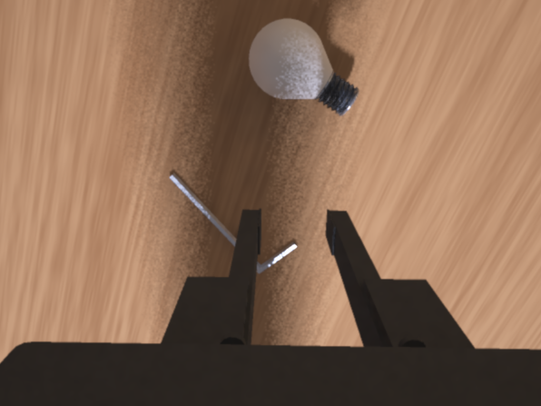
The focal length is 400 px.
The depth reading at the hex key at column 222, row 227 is 24.8 cm.
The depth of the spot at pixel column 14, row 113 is 22.6 cm.
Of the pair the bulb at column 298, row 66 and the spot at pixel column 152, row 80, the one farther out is the spot at pixel column 152, row 80.
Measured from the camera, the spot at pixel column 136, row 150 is 23.4 cm away.
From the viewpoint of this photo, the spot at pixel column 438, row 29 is 20.8 cm away.
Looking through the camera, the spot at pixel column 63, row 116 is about 22.7 cm away.
